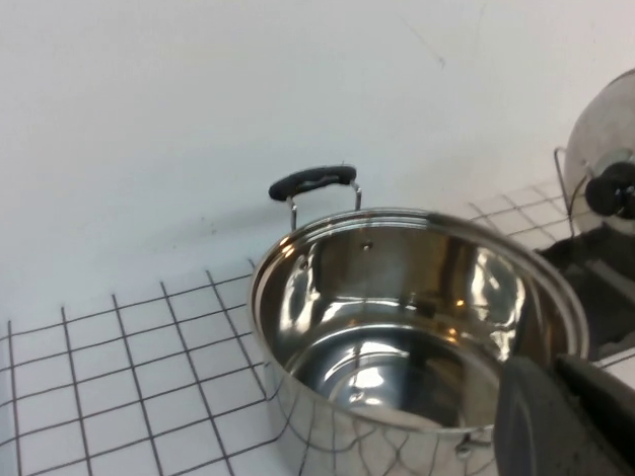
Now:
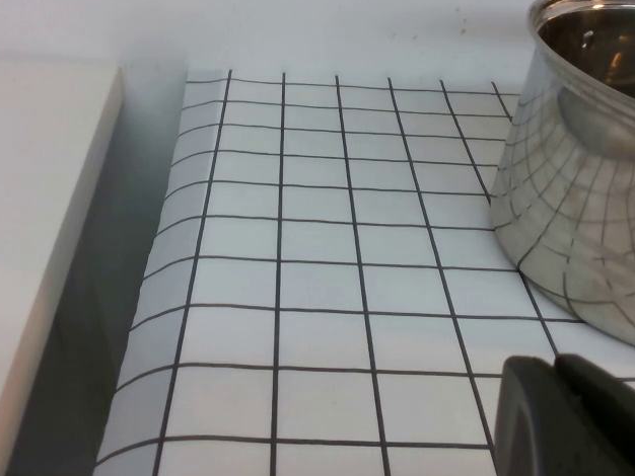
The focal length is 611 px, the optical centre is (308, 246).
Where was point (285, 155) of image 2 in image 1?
[84, 417]
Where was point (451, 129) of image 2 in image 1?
[226, 328]
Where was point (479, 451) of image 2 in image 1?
out of view
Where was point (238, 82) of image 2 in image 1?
[20, 336]
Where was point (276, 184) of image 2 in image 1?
[83, 459]
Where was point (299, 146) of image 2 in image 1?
[95, 401]
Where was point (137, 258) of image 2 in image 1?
out of view
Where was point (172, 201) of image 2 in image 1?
out of view
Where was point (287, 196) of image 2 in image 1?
[96, 471]
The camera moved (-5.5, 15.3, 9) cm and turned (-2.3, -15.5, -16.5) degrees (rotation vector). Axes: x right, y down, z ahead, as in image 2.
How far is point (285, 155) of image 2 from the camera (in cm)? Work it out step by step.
In image 1: (84, 417)
Lens distortion: small
Without the rotation = (84, 417) rotated by (2.3, 15.5, 16.5) degrees = (225, 338)
Parallax in y = 338 - 155 = 183 px
Pixels from centre = 338 - 246 = 92 px
Depth = (focal length · move down - pixels from centre · move ahead) / parallax = (611 · 15.3 - 92 · 9) / 183 = (9348.3 - 828) / 183 = 8520.3 / 183 = 46.6 cm
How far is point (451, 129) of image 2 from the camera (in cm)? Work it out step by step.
In image 1: (226, 328)
Lens distortion: small
Without the rotation = (226, 328) rotated by (2.3, 15.5, 16.5) degrees = (374, 300)
Parallax in y = 300 - 129 = 171 px
Pixels from centre = 300 - 246 = 54 px
Depth = (focal length · move down - pixels from centre · move ahead) / parallax = (611 · 15.3 - 54 · 9) / 171 = (9348.3 - 486) / 171 = 8862.3 / 171 = 51.8 cm
